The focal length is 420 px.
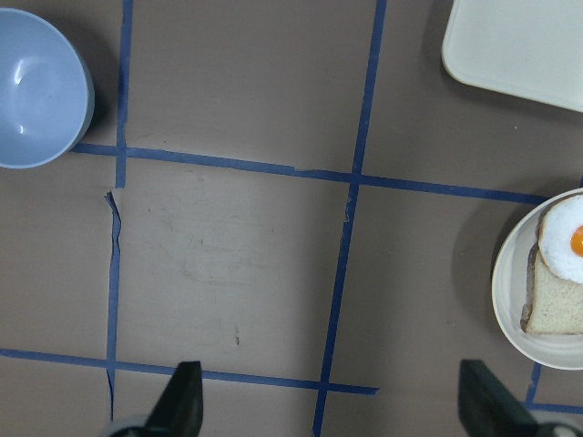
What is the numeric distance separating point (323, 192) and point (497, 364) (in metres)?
0.281

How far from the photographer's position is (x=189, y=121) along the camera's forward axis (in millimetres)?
423

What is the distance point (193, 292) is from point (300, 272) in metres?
0.117

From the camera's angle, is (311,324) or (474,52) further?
(311,324)

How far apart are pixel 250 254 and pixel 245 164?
96 millimetres

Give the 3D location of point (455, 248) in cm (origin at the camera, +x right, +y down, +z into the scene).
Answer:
(17.2, 3.0, 45.3)

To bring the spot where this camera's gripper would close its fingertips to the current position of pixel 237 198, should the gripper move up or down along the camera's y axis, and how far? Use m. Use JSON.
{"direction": "up", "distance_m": 0.080}

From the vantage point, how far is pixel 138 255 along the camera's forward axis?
44.8cm

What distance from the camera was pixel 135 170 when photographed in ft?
1.415

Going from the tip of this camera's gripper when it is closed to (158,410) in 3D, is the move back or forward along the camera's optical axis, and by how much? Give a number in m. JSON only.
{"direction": "back", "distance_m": 0.046}

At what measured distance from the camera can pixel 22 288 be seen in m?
0.453

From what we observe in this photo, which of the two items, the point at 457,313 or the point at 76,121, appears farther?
the point at 457,313

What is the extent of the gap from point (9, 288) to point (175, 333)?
18.3 cm

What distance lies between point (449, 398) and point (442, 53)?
14.85 inches

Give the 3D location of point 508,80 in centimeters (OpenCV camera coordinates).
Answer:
(21.3, -13.9, 41.8)

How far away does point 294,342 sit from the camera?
18.52 inches

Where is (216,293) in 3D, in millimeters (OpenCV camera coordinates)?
(-84, 80, 458)

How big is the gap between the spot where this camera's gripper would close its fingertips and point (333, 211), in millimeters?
292

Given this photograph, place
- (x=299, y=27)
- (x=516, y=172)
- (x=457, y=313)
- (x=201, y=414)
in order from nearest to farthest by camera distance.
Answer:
(x=201, y=414) → (x=299, y=27) → (x=516, y=172) → (x=457, y=313)

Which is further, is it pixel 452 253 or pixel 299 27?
pixel 452 253

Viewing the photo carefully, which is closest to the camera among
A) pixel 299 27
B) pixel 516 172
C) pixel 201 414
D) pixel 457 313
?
pixel 201 414

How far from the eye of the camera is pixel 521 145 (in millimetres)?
433

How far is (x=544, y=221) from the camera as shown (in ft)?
1.393

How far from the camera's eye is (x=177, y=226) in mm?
443

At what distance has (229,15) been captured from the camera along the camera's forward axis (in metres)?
0.405

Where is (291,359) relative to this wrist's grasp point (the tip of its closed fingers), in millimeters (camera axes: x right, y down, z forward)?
(-16, 99, 314)

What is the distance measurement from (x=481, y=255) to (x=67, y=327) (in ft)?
1.498
